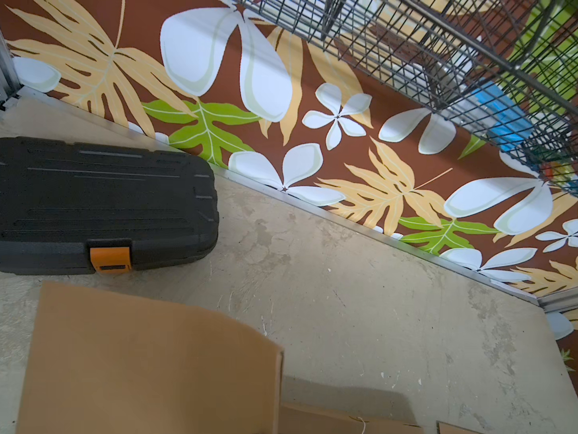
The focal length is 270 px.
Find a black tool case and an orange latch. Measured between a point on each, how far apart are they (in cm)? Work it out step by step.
Black tool case: pixel (80, 208), depth ≈ 27.4 cm
Orange latch: pixel (111, 259), depth ≈ 28.5 cm
Offset across the image ≈ 5.7 cm
Depth offset = 28.5 - 27.4 = 1.1 cm
Distance = sqrt(offset across the image^2 + depth offset^2) = sqrt(5.7^2 + 1.1^2) = 5.8 cm
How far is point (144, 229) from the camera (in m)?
0.29
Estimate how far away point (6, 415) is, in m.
0.24
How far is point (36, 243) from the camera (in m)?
0.25
